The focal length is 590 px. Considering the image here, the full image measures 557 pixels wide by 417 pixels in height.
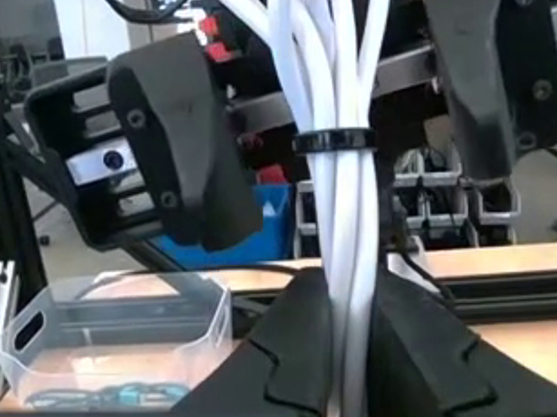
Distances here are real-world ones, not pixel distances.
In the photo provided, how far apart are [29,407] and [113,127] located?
1.392 feet

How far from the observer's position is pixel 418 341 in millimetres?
74

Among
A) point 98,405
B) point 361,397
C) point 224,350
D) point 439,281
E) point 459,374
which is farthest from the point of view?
point 439,281

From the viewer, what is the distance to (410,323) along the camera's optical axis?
79mm

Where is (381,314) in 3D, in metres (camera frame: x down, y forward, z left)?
(0.015, 0.084, -0.015)

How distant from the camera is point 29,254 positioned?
0.61m

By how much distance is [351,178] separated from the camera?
0.313 feet

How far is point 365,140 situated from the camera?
96mm

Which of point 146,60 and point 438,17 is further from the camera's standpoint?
point 146,60

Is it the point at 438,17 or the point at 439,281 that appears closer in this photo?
the point at 438,17

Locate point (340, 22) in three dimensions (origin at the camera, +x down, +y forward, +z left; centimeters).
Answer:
(-3.2, 9.9, -1.1)

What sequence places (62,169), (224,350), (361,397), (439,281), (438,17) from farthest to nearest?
(439,281), (224,350), (62,169), (438,17), (361,397)

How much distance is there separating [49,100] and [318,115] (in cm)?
11.6

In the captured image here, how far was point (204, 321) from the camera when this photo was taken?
0.61 metres

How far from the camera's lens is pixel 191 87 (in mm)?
145

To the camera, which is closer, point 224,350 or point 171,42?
point 171,42

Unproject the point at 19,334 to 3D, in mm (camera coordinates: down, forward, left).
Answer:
(122, 567, 251)

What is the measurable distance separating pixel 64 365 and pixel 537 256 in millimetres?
561

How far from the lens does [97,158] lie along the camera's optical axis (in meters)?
0.18

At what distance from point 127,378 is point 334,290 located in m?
0.47

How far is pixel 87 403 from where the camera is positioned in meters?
0.52

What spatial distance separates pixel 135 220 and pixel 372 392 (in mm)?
122

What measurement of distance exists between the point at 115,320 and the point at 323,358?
604 mm
